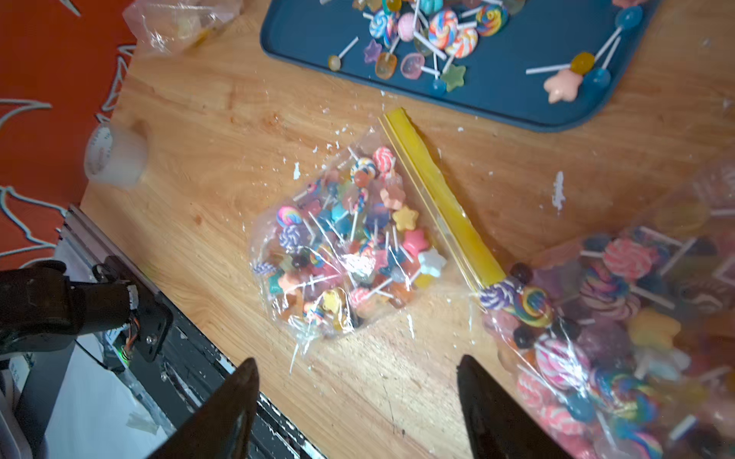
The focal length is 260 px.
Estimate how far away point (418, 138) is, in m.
0.24
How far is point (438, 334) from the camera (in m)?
0.23
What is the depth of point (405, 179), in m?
0.25
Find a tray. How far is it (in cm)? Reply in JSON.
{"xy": [555, 29], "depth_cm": 21.4}
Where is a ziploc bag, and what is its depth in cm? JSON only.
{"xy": [611, 322], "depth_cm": 15.4}
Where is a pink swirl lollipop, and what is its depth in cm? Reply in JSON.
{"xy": [442, 26], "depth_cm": 23.9}
